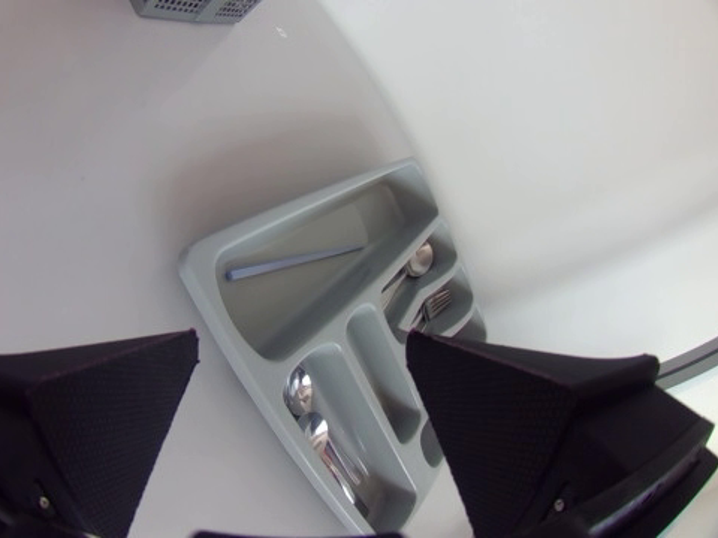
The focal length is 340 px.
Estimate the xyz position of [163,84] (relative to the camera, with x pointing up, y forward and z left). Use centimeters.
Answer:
(14.5, 20.5, 14.8)

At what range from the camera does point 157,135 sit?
0.194 metres

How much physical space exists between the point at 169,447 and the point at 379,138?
0.506 m

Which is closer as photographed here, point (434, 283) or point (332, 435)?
point (332, 435)

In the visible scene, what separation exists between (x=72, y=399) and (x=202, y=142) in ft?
0.775

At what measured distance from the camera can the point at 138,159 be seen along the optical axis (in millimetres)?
177

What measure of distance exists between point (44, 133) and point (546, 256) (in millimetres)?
806

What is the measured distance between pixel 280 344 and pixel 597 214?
2.238 ft

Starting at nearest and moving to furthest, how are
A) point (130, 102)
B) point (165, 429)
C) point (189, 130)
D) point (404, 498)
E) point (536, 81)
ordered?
point (165, 429), point (130, 102), point (189, 130), point (404, 498), point (536, 81)

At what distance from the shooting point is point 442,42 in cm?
54.9

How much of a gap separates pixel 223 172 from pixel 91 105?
4.50 inches

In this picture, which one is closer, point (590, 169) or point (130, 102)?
point (130, 102)

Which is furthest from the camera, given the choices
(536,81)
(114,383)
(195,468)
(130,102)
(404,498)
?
(536,81)

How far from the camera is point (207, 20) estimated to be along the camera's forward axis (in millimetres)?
256

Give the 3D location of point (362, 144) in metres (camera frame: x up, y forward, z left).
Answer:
(0.175, 0.459, -0.009)

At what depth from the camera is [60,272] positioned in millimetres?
123

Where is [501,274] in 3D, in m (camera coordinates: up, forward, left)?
(-0.015, 0.726, -0.325)

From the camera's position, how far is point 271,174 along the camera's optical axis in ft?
0.924

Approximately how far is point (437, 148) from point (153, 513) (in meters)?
0.711

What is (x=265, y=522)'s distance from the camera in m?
0.176

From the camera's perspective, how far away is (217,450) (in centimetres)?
17.0

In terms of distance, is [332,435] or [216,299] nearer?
[216,299]

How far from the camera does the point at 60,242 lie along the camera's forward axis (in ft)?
0.413
